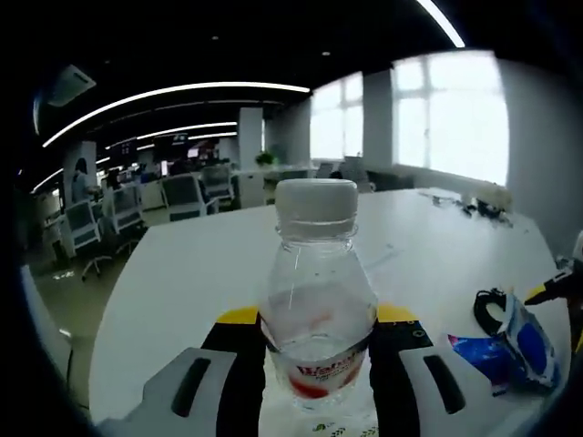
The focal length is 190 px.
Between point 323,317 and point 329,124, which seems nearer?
point 323,317

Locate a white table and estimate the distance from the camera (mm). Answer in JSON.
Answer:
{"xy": [182, 273], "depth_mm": 352}

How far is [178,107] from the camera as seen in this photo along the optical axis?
11.327 ft

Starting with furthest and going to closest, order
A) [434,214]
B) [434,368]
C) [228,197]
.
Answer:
[228,197], [434,214], [434,368]

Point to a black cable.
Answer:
(485, 308)

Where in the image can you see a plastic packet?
[510,350]

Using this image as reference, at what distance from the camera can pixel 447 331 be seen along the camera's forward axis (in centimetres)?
20.7

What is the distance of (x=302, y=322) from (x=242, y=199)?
3001 mm

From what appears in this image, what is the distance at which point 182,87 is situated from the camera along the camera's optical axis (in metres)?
2.26

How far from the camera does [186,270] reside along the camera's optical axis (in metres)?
0.36

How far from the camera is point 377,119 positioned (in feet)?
8.80

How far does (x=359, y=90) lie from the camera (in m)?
2.82

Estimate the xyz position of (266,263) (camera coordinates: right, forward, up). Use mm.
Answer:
(-101, 415, -86)

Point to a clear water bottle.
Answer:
(317,300)

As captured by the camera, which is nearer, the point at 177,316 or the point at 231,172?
the point at 177,316

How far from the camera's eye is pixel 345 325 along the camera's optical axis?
0.228 ft

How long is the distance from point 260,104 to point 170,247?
5.60m

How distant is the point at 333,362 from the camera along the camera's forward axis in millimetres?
69

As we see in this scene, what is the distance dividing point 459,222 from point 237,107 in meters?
6.00

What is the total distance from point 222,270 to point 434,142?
2716mm

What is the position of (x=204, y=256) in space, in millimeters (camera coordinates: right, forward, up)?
(-272, 430, -80)

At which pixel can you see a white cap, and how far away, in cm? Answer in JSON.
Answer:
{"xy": [317, 201], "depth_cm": 6.2}
